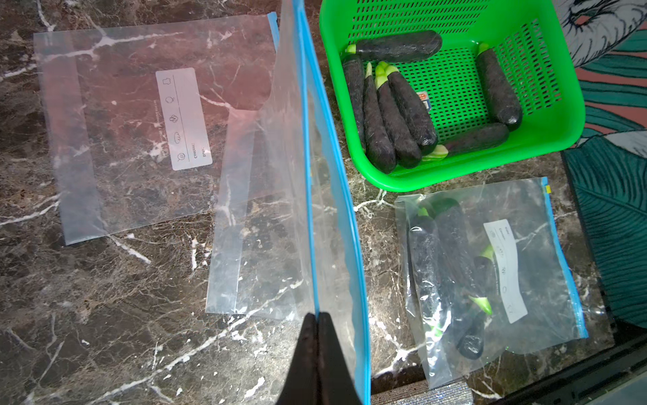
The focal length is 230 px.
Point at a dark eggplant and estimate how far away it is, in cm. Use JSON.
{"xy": [502, 100], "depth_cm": 39.1}
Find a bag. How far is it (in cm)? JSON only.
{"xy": [493, 298], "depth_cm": 34.7}
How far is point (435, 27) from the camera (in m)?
0.39
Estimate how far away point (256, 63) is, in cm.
35.8
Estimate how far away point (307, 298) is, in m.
0.33
